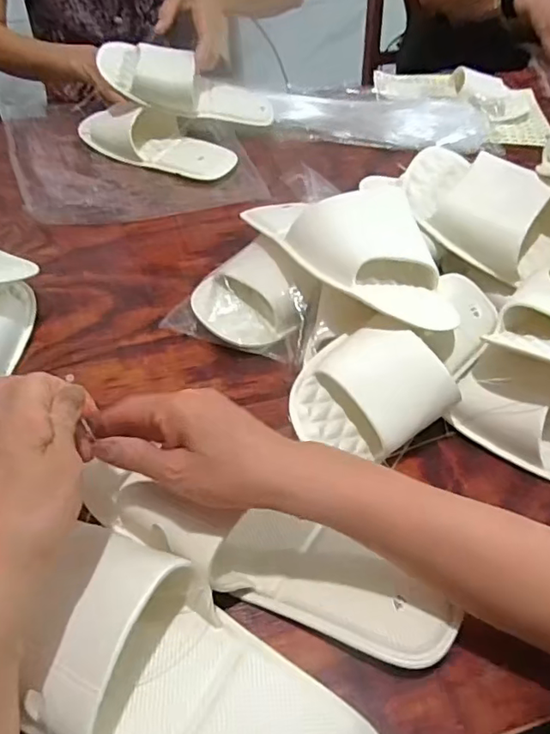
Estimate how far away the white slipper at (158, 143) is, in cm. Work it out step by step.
Opposite edges: (81, 121), (236, 166)
Physical span parallel to the image plane: about 21.4 cm
Span in the image = sqrt((236 - 81)^2 + (166 - 121)^2) = 161 px
Focal length: about 550 px
Distance = focal length * physical span / span in the image = 550 * 21.4 / 161 = 73.1 cm
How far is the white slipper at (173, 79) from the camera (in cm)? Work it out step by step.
Opposite edges: (97, 69), (267, 98)
Physical span parallel to the image plane: about 23.0 cm
Span in the image = sqrt((267 - 97)^2 + (98 - 69)^2) = 172 px
Distance = focal length * physical span / span in the image = 550 * 23.0 / 172 = 73.5 cm
